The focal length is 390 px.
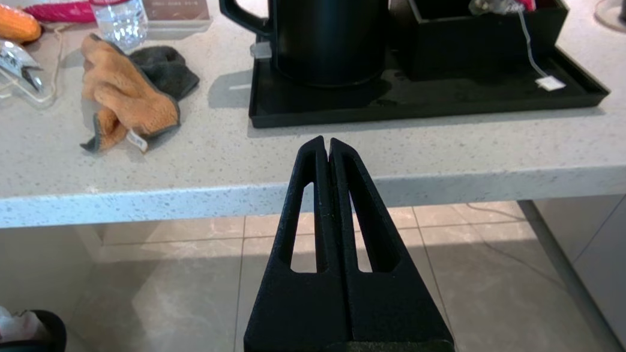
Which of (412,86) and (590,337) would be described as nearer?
(412,86)

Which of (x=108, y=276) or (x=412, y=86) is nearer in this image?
(x=412, y=86)

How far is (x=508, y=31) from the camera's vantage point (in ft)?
1.413

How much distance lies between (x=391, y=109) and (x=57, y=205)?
33.0 centimetres

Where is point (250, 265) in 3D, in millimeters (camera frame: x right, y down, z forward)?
(-204, 287, 1247)

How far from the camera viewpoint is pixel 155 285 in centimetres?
120.5

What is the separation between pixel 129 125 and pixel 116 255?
3.544 feet

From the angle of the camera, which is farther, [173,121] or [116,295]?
[116,295]

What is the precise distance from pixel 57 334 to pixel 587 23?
3.725 ft

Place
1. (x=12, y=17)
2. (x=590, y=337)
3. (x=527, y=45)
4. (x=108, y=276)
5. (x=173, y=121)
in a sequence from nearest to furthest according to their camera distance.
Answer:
(x=173, y=121), (x=527, y=45), (x=12, y=17), (x=590, y=337), (x=108, y=276)

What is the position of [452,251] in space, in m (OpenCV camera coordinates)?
(0.442, 0.241, 1.265)

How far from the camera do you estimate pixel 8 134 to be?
0.398 m

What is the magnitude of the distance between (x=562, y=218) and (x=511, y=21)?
98.5 centimetres

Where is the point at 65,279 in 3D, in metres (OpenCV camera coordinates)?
(-0.736, 0.306, 1.112)

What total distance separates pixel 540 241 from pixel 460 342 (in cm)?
45.8

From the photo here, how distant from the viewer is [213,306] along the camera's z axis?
1.155m

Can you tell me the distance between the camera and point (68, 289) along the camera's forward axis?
111.7cm

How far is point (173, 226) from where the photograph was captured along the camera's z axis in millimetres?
1356

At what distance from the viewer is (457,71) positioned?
1.489 feet

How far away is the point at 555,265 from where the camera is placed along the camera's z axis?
1219mm

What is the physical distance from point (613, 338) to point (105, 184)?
130.4 cm

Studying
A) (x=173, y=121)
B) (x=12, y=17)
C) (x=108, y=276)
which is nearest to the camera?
(x=173, y=121)

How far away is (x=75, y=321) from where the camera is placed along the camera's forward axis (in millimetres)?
1132
